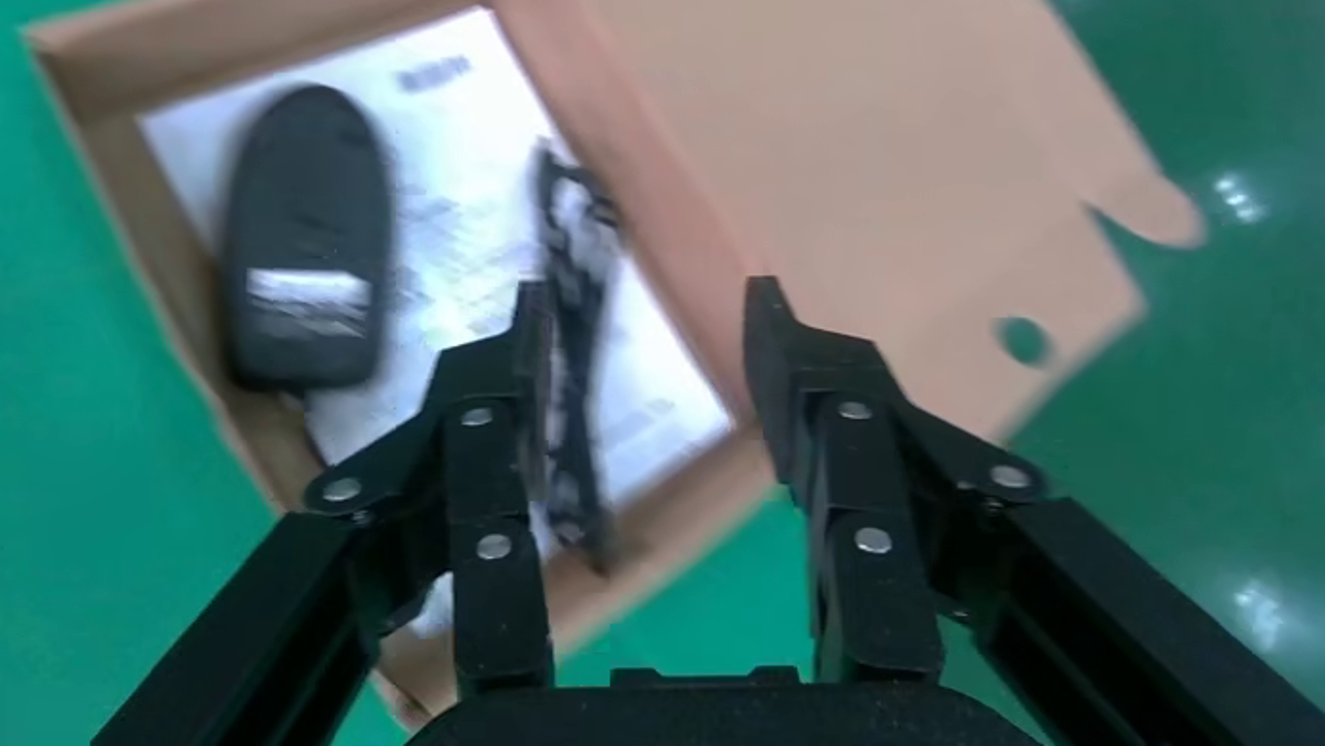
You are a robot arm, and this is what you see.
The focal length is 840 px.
Would a ruler show the mouse as wider than 0.9 inches?
Yes.
longest dimension the mouse
4.5 inches.
If I'm looking through this camera, how far away is the mouse?
11.2 inches.
